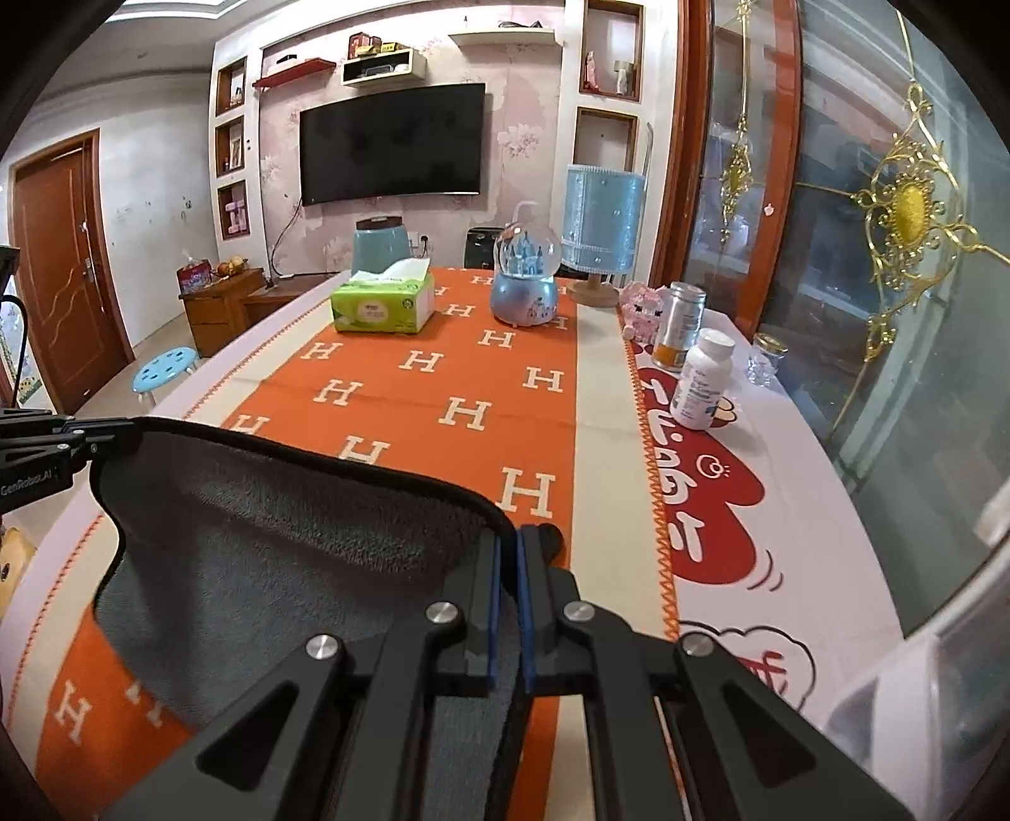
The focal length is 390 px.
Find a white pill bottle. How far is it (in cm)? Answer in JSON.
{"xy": [706, 374], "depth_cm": 34.3}
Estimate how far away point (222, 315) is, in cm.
179.4
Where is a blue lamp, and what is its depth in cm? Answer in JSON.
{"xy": [605, 201], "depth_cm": 52.2}
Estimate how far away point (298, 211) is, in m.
1.847
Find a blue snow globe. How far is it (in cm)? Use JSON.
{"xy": [528, 249], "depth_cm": 49.8}
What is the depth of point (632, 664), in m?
0.057
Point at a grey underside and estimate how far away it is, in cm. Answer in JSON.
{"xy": [240, 531], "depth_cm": 14.9}
